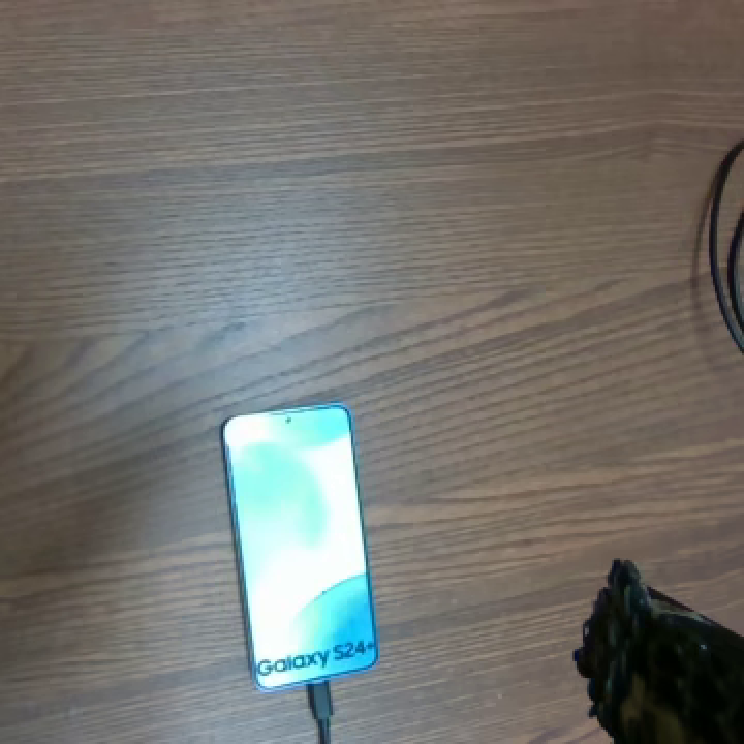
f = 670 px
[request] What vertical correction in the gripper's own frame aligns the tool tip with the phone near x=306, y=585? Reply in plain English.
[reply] The gripper should go 0.210m down.
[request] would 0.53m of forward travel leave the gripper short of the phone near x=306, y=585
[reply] No.
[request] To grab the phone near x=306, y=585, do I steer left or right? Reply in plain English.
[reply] I'm going with right.
